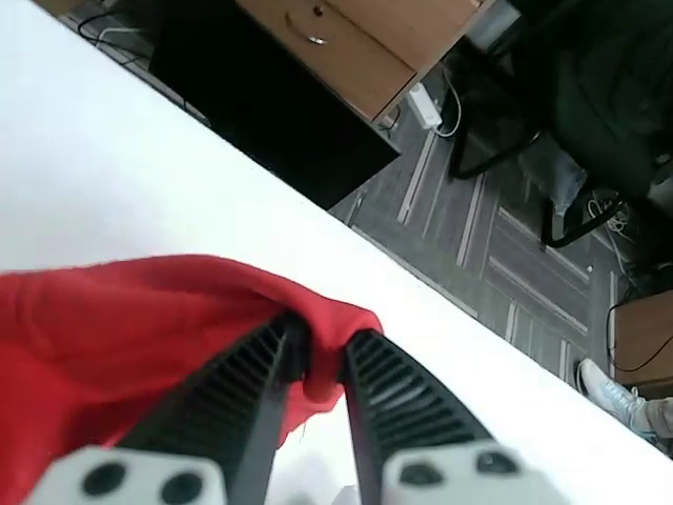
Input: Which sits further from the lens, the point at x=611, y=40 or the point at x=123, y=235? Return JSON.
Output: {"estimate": "point at x=611, y=40"}
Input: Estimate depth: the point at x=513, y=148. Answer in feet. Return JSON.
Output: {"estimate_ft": 5}
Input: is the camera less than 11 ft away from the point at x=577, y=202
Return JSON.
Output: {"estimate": true}
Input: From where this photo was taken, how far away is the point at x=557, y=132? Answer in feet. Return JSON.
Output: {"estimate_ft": 4}
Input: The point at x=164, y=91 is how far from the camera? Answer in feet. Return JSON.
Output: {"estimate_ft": 4}
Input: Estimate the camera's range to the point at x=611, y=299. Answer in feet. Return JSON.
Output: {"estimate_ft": 6}
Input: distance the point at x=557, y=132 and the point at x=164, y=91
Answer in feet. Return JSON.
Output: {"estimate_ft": 3}
